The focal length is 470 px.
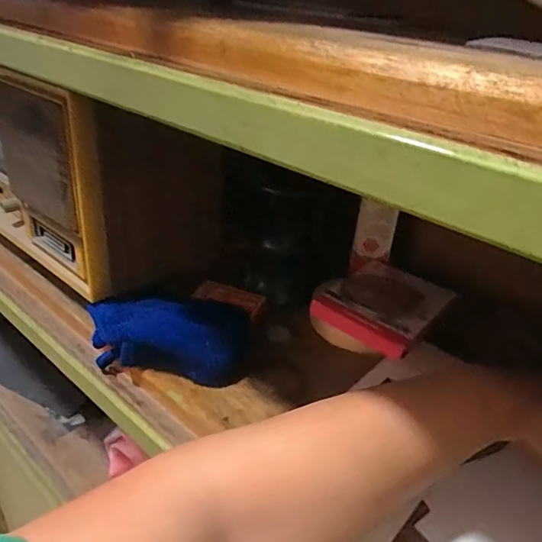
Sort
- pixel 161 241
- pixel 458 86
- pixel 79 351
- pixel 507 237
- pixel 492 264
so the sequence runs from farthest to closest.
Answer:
pixel 492 264
pixel 161 241
pixel 79 351
pixel 458 86
pixel 507 237

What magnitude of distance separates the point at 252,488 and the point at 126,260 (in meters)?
0.359

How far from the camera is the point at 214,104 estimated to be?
21.0 centimetres

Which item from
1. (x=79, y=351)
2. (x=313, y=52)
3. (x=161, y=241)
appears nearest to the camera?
(x=313, y=52)

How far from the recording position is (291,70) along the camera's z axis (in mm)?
204

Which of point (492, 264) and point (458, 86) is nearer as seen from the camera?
point (458, 86)

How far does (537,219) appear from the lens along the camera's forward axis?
5.45 inches

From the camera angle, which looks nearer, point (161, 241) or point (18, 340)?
point (161, 241)

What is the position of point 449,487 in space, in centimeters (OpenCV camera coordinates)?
(12.8, 15.5, 33.8)

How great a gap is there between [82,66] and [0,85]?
0.231 m

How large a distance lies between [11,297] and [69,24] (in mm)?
338

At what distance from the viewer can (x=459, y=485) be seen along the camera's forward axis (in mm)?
338

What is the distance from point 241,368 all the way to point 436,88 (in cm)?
30.0

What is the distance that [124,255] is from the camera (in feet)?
1.705

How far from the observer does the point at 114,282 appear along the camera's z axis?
1.774 feet

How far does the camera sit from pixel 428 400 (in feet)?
0.973

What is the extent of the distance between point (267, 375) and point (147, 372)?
107 mm

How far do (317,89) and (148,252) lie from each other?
1.186 ft

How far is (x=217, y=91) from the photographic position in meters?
0.210

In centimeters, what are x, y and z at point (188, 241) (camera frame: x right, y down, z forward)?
(-9.0, -3.2, 51.3)

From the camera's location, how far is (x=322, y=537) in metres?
0.232

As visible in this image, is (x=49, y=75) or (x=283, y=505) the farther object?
(x=49, y=75)

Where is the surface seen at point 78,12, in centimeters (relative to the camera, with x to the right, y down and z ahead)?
(-12.9, -17.4, 31.6)
